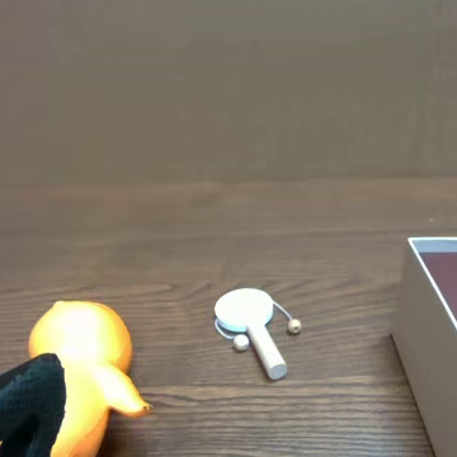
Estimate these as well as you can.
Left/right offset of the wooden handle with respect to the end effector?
Right 0.003 m
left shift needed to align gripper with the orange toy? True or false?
True
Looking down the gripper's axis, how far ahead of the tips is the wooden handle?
0.152 m
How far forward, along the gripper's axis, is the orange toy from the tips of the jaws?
0.137 m
